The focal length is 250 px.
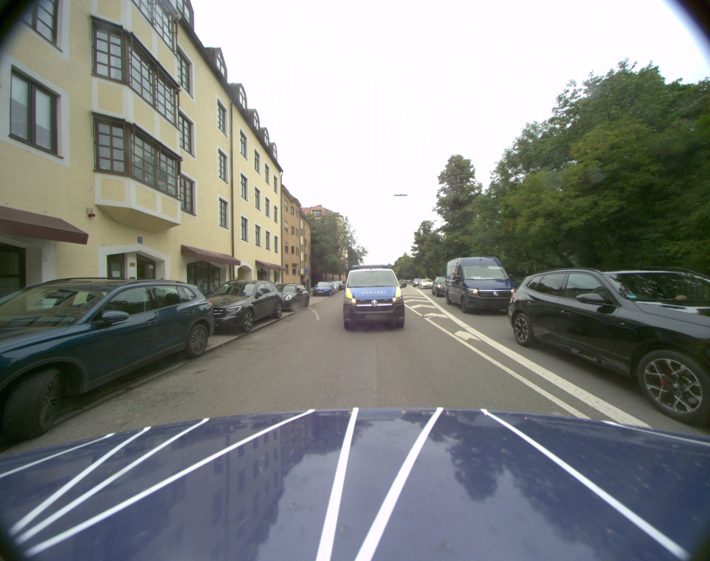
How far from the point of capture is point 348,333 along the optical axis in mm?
7749

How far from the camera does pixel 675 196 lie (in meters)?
11.6

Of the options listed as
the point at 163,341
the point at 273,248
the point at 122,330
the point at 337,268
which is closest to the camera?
the point at 122,330

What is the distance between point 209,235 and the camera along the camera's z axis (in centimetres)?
1497

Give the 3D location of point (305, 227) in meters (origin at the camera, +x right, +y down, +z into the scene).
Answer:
(-9.10, -9.90, 44.56)

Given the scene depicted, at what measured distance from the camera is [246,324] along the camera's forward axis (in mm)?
7630

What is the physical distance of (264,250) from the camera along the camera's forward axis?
24.0 meters

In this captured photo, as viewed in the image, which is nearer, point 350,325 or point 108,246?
point 350,325

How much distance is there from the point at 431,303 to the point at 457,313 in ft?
12.6

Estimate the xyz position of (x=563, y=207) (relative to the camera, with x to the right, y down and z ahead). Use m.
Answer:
(10.21, -3.74, 12.27)

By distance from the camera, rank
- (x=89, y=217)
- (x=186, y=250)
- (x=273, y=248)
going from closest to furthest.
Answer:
(x=89, y=217) < (x=186, y=250) < (x=273, y=248)

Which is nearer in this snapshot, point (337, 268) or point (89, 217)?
point (89, 217)

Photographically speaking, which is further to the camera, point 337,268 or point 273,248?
point 337,268

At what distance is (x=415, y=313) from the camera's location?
38.4ft

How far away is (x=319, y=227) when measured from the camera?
185ft

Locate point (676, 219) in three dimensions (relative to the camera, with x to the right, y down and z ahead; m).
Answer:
(14.24, -2.85, 11.08)

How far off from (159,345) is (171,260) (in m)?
9.45

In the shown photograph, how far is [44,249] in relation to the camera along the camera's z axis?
689 centimetres

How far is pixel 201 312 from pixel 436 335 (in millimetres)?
5993

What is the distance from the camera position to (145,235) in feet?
33.8

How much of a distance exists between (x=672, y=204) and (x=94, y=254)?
23137mm

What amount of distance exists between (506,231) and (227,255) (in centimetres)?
2019

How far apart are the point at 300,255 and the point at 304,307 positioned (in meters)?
23.2
